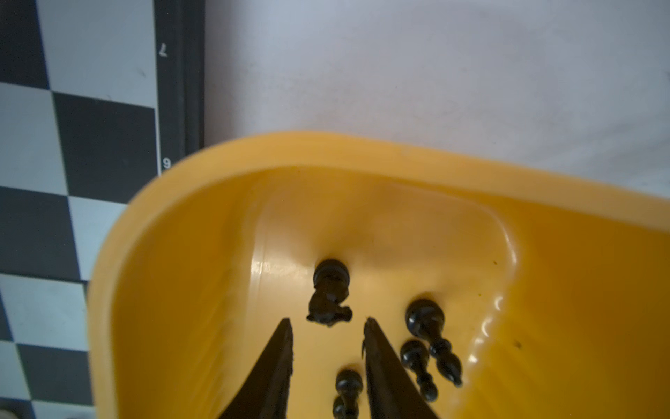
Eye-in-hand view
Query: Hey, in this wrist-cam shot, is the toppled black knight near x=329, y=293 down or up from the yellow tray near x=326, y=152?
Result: down
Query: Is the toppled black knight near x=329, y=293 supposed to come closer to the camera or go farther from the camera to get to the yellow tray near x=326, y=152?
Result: closer
